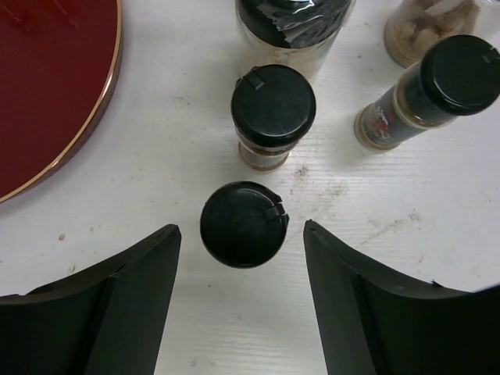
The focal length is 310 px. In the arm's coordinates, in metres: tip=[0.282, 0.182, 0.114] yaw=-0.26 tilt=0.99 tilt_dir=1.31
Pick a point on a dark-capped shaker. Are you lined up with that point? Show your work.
Dark-capped shaker: at (244, 224)
Going straight down, the gripper lands at: (241, 230)
Offset right in the image ≈ 0.003 m
Offset up in the image ≈ 0.002 m
Image right, in the arm's axes = (cos(yaw), sin(yaw)) = (cos(-0.26), sin(-0.26)) = (0.966, -0.257)
Image up, in the arm's axes = (-sin(yaw), cos(yaw)) = (0.257, 0.966)
Move = offset right × image right + offset up × image up = 0.003 × (0.966, -0.257) + 0.002 × (0.257, 0.966) = (0.003, 0.001) m
Goal = tip + move = (0.282, 0.182) + (0.003, 0.001) = (0.285, 0.183) m
Distance to move = √(0.003² + 0.001²) = 0.003 m
Lined up (within 0.02 m)? 0.003 < 0.02, so yes
